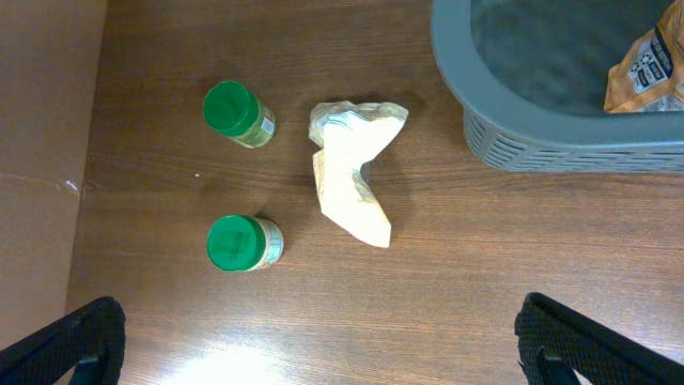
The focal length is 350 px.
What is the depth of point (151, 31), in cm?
58.3
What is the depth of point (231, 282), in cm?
48.2
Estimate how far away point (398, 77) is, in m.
0.47
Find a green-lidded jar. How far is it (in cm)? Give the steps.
Pixel: (238, 116)
Endpoints: (210, 92), (268, 140)
Span in pixels = √((268 − 210)² + (140 − 92)²) = 75 px
Actual span ≈ 9.6 cm
Depth = focal length × actual span / span in pixels = 350 × 9.6 / 75 = 44.8 cm
